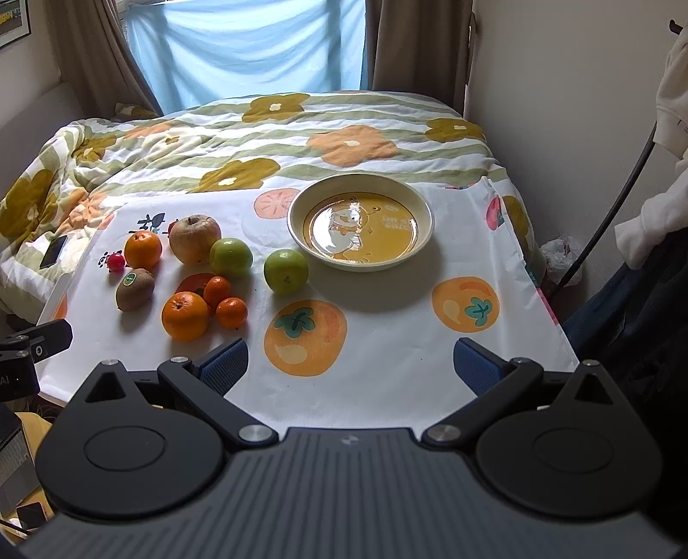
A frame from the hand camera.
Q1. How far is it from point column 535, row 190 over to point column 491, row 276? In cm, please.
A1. ~78.1 cm

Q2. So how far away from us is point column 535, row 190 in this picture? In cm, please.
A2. ~96.0 cm

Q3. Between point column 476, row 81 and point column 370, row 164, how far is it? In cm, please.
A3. ~83.6 cm

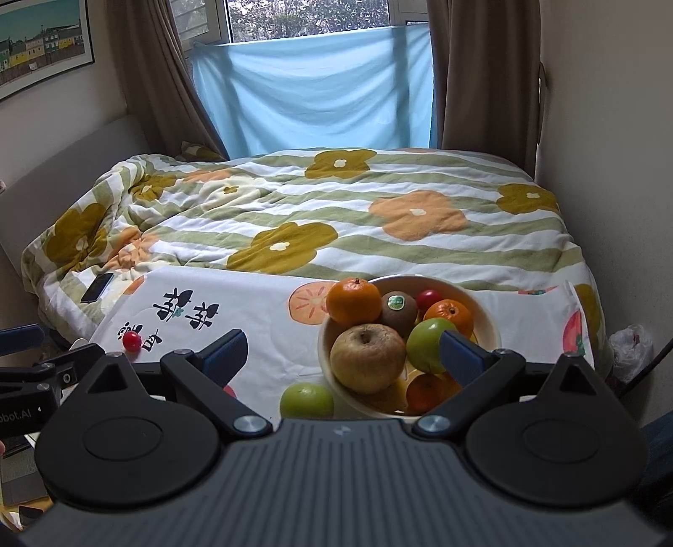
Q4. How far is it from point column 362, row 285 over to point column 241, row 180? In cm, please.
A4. ~102.1 cm

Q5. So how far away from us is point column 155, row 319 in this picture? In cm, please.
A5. ~41.8 cm

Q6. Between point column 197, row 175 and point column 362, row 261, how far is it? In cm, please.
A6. ~94.6 cm

